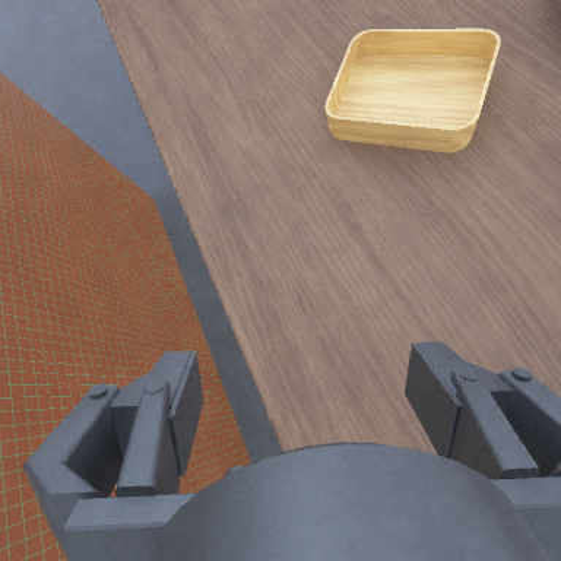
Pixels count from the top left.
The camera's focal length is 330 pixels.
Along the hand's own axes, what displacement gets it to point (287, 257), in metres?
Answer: Left 0.000 metres, up 0.003 metres, forward 0.118 metres.
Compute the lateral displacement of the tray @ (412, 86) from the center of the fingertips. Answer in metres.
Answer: Right 0.090 metres.
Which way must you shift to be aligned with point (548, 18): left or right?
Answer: Right.
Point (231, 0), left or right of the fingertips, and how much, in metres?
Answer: Left 0.046 metres.
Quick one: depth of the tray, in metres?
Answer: Approximately 0.232 metres.
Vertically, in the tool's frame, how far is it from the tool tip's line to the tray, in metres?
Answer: Up 0.112 metres.
